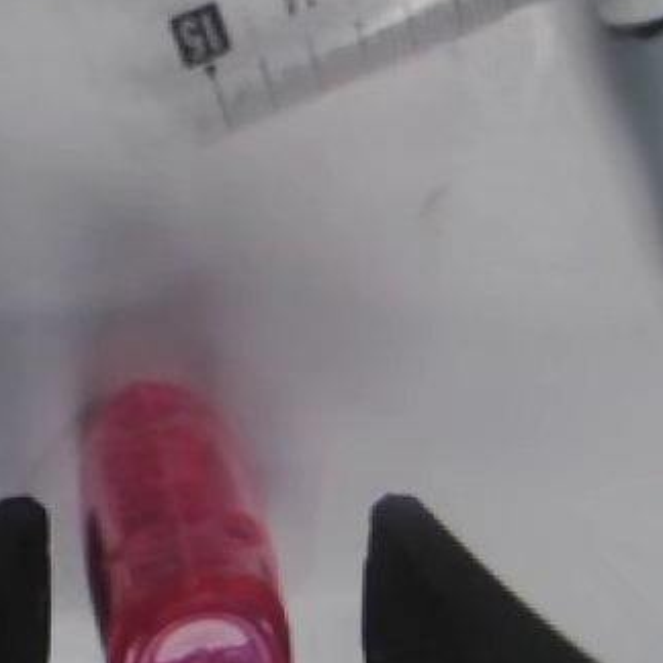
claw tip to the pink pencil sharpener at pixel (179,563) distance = 2 cm
